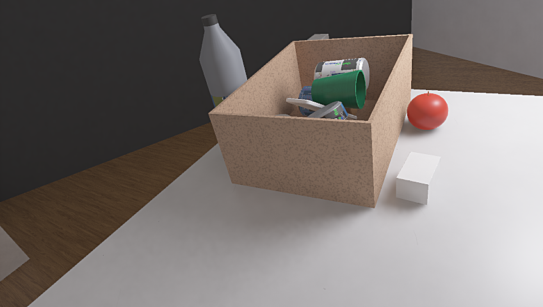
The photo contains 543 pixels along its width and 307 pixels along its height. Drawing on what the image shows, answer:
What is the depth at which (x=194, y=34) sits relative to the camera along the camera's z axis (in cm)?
275.6

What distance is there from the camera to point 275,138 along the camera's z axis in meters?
0.59

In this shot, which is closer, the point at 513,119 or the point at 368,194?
the point at 368,194

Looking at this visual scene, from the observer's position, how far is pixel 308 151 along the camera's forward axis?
1.894 feet

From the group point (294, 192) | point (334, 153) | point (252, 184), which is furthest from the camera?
point (252, 184)

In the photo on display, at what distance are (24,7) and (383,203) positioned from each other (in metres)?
2.69

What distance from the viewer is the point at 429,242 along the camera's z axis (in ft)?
1.66

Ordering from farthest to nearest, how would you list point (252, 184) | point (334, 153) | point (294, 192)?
point (252, 184)
point (294, 192)
point (334, 153)

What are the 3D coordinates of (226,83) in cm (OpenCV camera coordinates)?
(-9.4, -14.7, 70.9)

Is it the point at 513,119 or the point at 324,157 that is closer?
the point at 324,157

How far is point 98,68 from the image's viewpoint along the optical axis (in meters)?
2.58

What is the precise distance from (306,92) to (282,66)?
9.1 centimetres

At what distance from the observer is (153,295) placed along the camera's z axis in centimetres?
52.6

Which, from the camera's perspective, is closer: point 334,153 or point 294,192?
point 334,153

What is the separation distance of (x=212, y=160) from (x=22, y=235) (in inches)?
86.63

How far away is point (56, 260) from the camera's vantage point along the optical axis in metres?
2.02

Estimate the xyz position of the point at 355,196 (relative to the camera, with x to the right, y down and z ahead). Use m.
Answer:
(0.145, 0.075, 0.590)

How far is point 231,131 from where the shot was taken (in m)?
0.63

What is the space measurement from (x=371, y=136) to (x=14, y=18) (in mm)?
2691

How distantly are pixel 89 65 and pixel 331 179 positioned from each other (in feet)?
8.36

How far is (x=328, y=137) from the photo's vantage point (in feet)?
1.78

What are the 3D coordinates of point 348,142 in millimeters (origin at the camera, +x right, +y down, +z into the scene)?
(120, -17, 531)

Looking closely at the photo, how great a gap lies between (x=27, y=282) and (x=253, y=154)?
199.0 centimetres
